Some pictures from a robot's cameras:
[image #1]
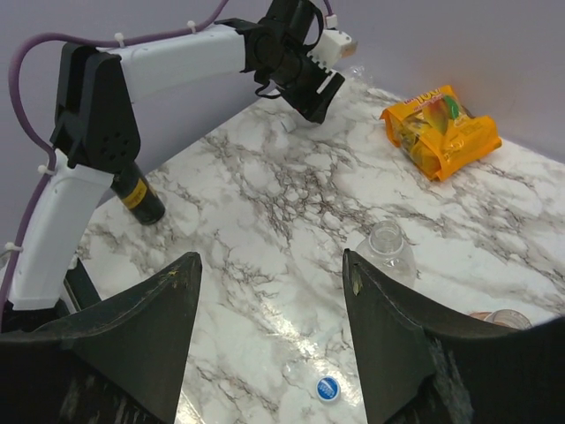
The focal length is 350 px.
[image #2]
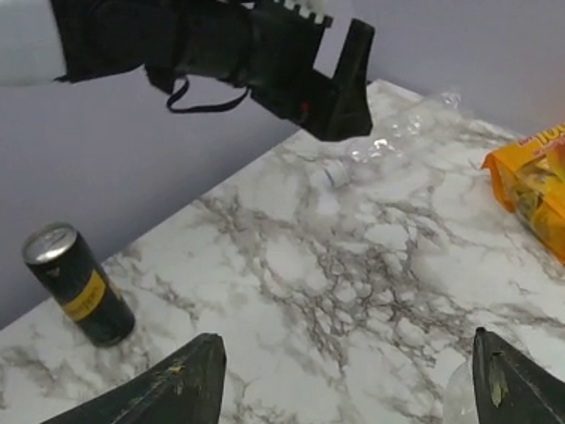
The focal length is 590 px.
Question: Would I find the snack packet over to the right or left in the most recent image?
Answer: right

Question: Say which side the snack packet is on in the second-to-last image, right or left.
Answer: right

